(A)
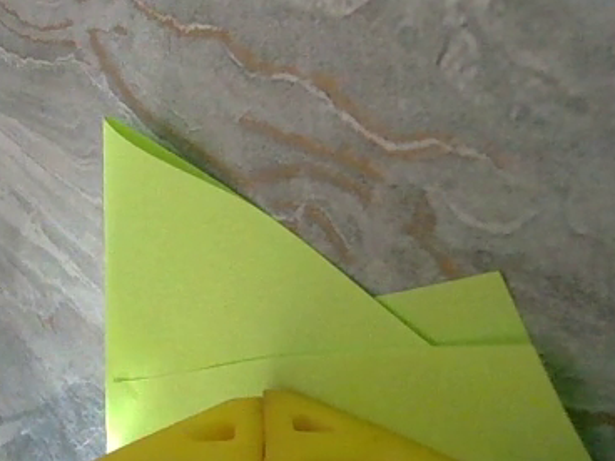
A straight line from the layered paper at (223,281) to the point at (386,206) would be 3.3 cm long.
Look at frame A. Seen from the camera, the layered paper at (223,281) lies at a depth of 9.4 cm.
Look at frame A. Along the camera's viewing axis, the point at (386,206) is 7.0 cm out.
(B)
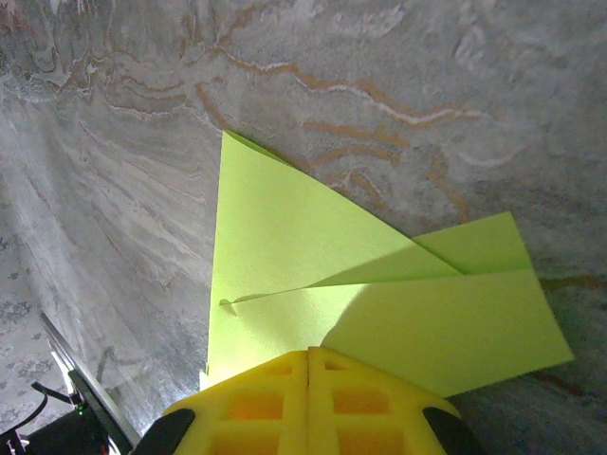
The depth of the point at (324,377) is 7.5 cm.
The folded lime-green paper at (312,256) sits 8.3 cm from the camera.
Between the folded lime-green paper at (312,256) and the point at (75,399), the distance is 52.0 cm.
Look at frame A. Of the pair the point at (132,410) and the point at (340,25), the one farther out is the point at (132,410).
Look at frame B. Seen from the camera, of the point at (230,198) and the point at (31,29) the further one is the point at (31,29).
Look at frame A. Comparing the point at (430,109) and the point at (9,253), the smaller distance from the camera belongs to the point at (430,109).
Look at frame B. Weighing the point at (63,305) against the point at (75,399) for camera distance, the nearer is the point at (63,305).
